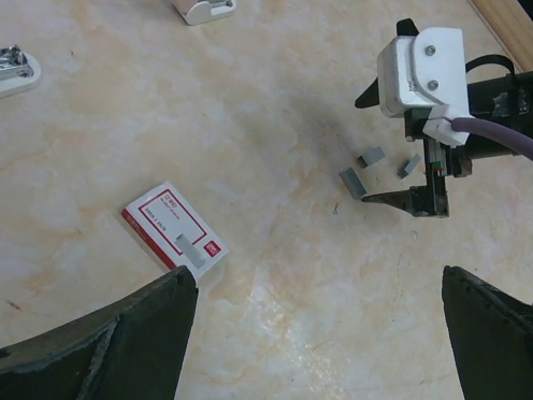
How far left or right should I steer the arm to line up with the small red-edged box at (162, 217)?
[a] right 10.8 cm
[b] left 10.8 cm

b

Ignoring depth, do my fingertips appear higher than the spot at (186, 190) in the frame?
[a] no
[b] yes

a

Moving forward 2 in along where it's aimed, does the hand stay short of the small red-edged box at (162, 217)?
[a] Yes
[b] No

a

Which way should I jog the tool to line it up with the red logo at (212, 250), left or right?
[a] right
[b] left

b

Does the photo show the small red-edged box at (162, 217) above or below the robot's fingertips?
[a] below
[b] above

b

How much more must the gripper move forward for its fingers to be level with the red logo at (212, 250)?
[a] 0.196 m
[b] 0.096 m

b

